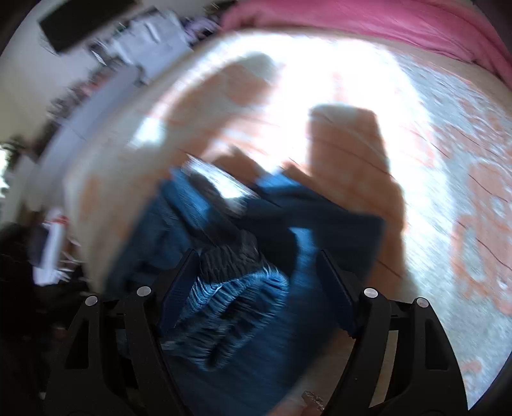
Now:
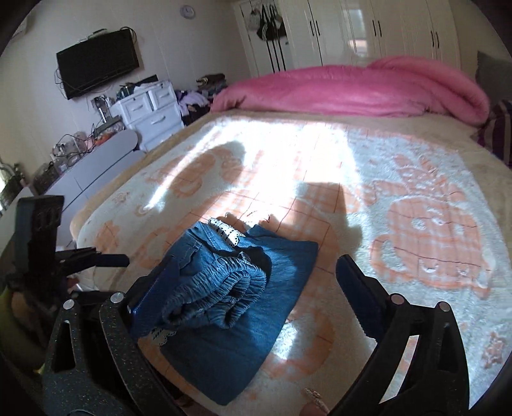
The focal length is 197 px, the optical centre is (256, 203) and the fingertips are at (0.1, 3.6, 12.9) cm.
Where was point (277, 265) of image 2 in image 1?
[310, 257]
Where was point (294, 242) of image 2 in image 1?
[340, 212]
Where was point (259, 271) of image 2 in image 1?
[274, 274]
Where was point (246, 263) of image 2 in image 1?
[251, 262]
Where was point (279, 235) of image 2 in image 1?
[315, 191]
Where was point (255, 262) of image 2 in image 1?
[270, 251]
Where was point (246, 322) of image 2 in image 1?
[251, 359]
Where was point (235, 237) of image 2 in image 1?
[238, 198]
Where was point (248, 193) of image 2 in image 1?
[266, 116]
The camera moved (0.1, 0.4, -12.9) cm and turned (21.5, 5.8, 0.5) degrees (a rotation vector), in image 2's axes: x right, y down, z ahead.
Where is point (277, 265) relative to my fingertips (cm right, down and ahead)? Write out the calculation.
In image 1: (310, 257)
Lens distortion: small
With the camera's turn undone = (310, 257) rotated by (-21.5, -5.8, -0.5) degrees = (298, 347)
Shift in y = 347 - 265 = 82 px
Pixels from centre = 347 - 203 = 144 px
Depth = (focal length × move down - pixels from centre × move ahead) / shift = (197 × 0.4 - 144 × (-12.9)) / 82 = (78.8 - (-1857.6)) / 82 = 1936.4 / 82 = 23.6 cm
Right of the camera ≈ 2.7 cm
Down from the camera ≈ 7.8 cm
Offset = (right, down, depth) - fingertips = (2.7, 7.8, 23.6) - (0.1, 3.6, 12.9) = (2.6, 4.2, 10.7) cm
Is that point where the fingertips would close? no
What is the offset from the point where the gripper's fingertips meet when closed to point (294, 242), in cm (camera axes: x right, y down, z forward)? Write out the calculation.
In image 1: (340, 212)
Lens distortion: small
With the camera's turn undone = (340, 212) rotated by (-21.5, -5.8, -0.5) degrees = (324, 289)
Shift in y = 289 - 242 = 47 px
Pixels from centre = 289 - 203 = 86 px
Depth = (focal length × move down - pixels from centre × move ahead) / shift = (197 × 0.4 - 86 × (-12.9)) / 47 = (78.8 - (-1109.4)) / 47 = 1188.2 / 47 = 25.3 cm
Right of the camera ≈ 5.0 cm
Down from the camera ≈ 5.1 cm
Offset = (right, down, depth) - fingertips = (5.0, 5.1, 25.3) - (0.1, 3.6, 12.9) = (4.9, 1.5, 12.4) cm
Is that point where the fingertips would close? no
